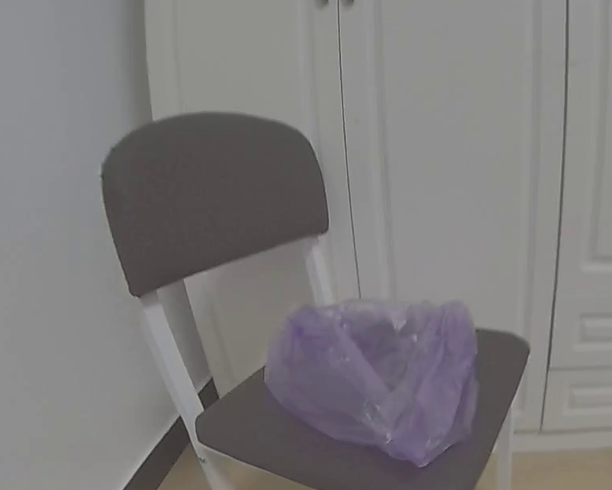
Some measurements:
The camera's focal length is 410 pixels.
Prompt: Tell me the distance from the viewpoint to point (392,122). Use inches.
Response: 29.7

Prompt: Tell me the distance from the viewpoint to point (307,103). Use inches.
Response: 31.3

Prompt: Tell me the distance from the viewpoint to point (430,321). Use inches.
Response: 23.2

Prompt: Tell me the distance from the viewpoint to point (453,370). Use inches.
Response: 17.3

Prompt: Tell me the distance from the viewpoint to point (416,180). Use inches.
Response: 30.0

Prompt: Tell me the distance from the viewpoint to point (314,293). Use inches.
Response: 31.5

